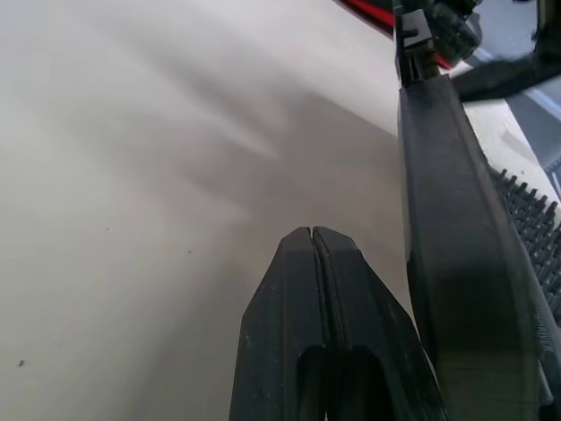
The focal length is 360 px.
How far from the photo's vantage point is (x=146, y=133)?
0.414ft

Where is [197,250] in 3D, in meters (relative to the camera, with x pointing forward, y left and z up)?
(0.105, 0.025, -0.012)

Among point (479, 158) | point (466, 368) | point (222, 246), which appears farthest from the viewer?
point (222, 246)

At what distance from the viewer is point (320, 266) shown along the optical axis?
0.072m

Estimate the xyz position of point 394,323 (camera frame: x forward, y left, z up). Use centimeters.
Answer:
(6.4, -2.1, -2.1)

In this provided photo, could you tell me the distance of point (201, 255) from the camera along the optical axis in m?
0.105

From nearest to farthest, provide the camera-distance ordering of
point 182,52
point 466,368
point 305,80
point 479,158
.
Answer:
point 466,368 → point 479,158 → point 182,52 → point 305,80

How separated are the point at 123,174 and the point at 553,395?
0.405ft

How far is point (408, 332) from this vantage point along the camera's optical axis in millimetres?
64

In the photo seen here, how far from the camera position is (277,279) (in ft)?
0.233

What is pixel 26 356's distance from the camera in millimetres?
71

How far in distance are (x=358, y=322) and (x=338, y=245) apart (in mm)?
19

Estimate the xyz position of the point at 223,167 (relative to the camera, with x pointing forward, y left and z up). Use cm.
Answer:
(13.3, 2.1, 1.6)

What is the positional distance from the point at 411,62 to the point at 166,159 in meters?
0.099

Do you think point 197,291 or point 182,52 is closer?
point 197,291

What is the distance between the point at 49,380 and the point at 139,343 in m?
0.019

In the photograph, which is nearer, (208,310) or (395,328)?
(395,328)

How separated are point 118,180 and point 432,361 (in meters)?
0.097

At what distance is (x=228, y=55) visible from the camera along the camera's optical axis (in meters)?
0.192

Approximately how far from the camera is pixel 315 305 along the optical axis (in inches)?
2.51

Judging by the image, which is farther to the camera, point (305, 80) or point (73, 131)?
point (305, 80)

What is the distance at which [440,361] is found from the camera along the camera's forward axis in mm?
60

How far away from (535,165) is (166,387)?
426 mm
